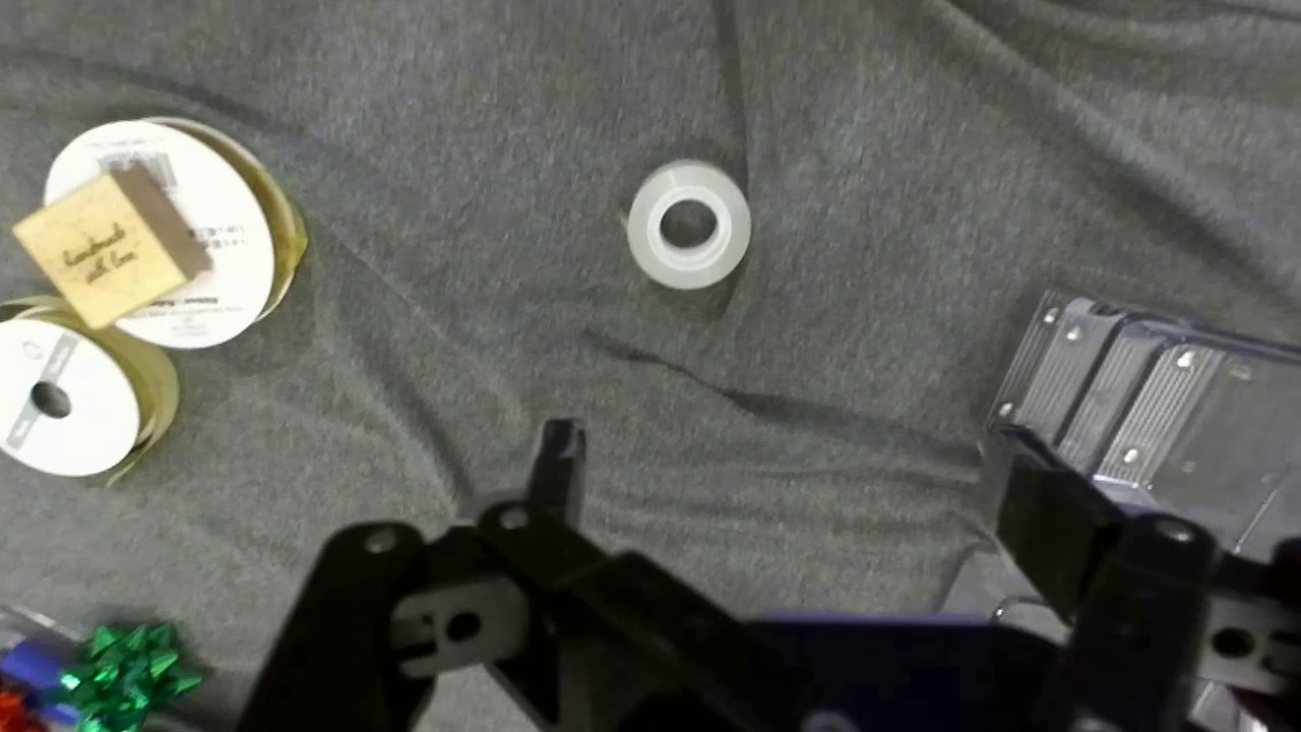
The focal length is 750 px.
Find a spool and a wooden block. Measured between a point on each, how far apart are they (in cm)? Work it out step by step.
Spool: pixel (235, 244), depth: about 33.9 cm
Wooden block: pixel (97, 253), depth: about 32.6 cm
Difference in the image plane: about 5.4 cm
Depth difference = 33.9 - 32.6 = 1.3 cm
Total distance = sqrt(difference in the image plane^2 + depth difference^2) = sqrt(5.4^2 + 1.3^2) = 5.6 cm
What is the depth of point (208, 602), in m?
0.436
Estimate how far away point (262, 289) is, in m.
0.347
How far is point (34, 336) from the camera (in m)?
0.355
